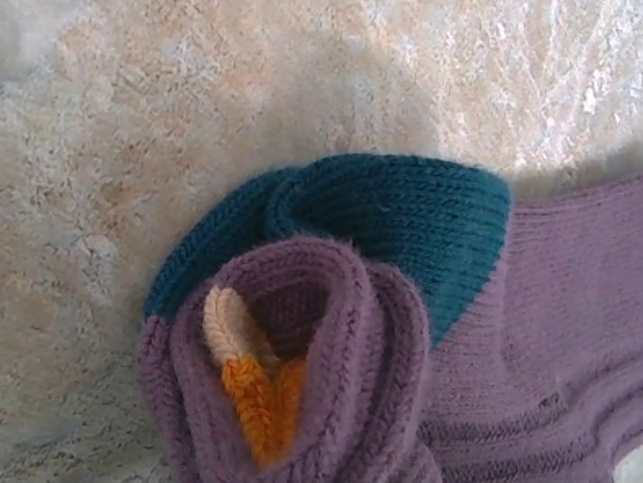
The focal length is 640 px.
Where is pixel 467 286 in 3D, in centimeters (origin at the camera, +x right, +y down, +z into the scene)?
(2.3, 0.7, 10.7)

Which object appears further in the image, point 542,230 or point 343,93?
point 542,230

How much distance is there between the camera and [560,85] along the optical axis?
13.8 cm

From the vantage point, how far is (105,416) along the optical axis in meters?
0.09

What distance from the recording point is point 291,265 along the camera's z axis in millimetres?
84

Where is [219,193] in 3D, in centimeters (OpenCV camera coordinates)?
(-1.5, -0.7, 9.5)

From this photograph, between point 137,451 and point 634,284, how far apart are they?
4.88 inches

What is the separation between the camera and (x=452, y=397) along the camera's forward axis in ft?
0.40

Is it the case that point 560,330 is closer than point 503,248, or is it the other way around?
point 503,248

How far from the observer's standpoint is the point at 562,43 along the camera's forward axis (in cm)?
13.5

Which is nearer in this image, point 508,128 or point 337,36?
point 337,36

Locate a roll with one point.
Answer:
[292, 408]

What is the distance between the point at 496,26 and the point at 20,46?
0.279 feet

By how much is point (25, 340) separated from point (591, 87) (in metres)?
0.13

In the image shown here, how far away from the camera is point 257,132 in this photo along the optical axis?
0.315 feet

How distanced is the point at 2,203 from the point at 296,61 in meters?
0.05

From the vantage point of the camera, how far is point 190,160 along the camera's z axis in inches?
3.56

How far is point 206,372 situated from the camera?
8.0cm
